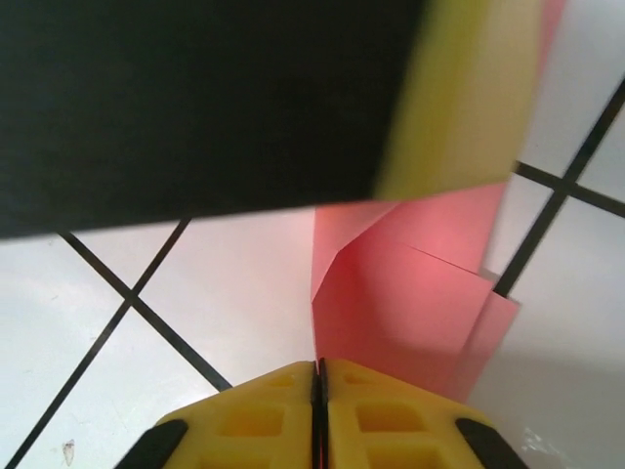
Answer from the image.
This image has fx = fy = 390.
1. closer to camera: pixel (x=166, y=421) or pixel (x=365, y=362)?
Pixel (x=166, y=421)
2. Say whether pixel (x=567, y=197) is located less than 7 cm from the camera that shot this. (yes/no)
No
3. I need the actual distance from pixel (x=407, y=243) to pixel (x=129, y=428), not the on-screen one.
10.5 cm
